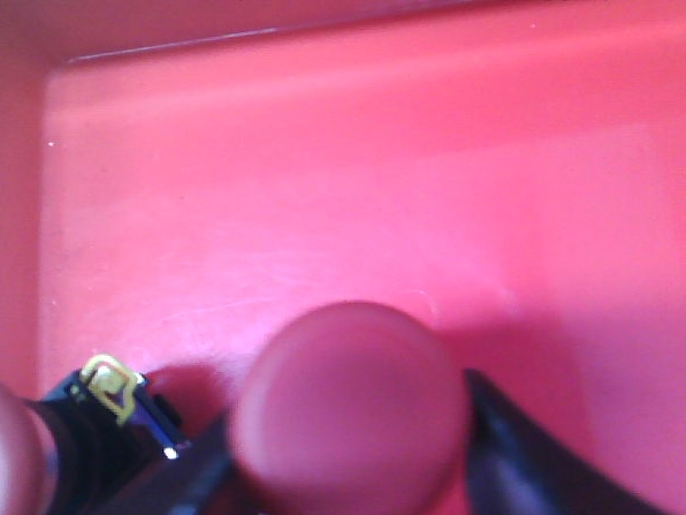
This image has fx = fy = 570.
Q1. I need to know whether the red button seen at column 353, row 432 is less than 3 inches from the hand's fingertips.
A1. Yep

